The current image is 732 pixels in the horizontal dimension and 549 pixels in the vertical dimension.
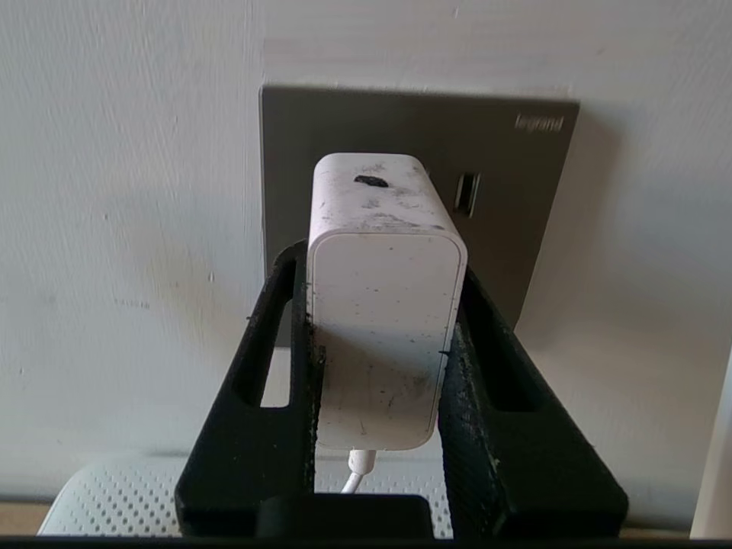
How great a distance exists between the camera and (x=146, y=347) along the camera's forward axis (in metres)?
0.191

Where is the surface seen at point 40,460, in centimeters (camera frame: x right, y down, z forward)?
(-14.9, 8.5, 21.3)

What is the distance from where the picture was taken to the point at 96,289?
0.179 meters

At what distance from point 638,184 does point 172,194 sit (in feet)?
0.517

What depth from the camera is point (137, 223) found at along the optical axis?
6.65 inches

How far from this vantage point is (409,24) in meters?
0.148

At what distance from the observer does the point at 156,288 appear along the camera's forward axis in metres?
0.180

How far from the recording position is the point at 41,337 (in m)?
0.186

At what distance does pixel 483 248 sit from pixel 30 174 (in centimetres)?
15.6

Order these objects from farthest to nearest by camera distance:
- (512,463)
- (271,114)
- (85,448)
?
1. (85,448)
2. (271,114)
3. (512,463)

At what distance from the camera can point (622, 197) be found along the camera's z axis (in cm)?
17.6

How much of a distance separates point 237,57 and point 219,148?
28 mm

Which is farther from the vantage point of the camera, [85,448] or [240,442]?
[85,448]

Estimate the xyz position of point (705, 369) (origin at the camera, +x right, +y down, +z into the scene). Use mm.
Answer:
(138, 39, 212)

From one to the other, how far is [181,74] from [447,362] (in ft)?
0.384

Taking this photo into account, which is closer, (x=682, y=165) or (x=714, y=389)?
(x=682, y=165)

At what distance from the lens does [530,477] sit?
7.1cm

